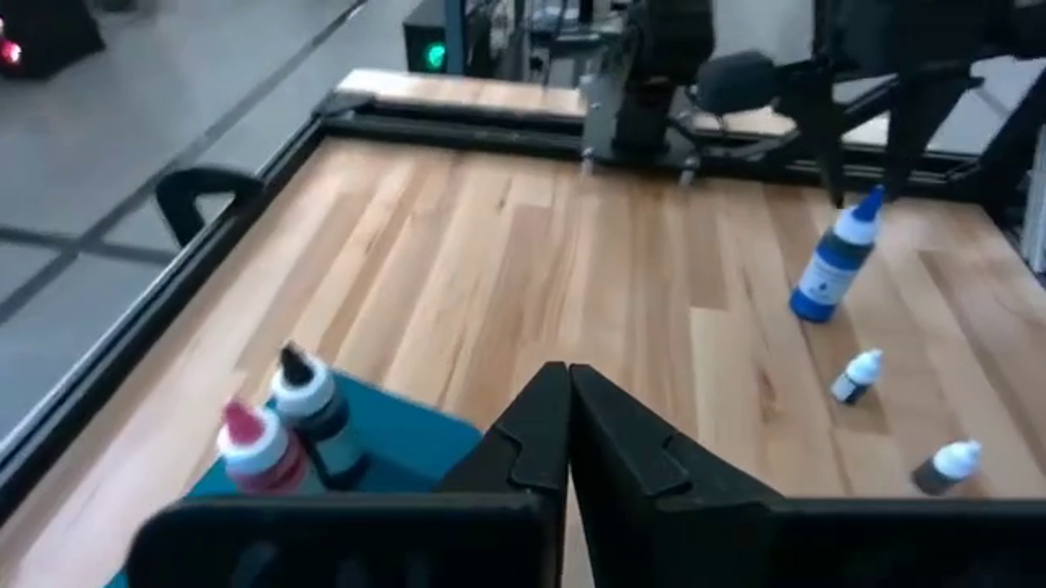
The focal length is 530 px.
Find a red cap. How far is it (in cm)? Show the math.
Pixel: (245, 425)
Edge pixels: (224, 407), (256, 440)
Size in the image = √((256 − 224)² + (440 − 407)²) = 46 px
Actual size ≈ 2.1 cm
Depth = focal length × actual size / size in the image = 530 × 2.1 / 46 = 24.2 cm
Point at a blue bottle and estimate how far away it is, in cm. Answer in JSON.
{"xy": [847, 242], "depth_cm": 37.7}
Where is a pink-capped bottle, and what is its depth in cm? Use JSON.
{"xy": [263, 454], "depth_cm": 24.9}
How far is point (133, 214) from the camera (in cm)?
189.3
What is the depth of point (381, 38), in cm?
312.9
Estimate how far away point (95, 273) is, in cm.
167.7
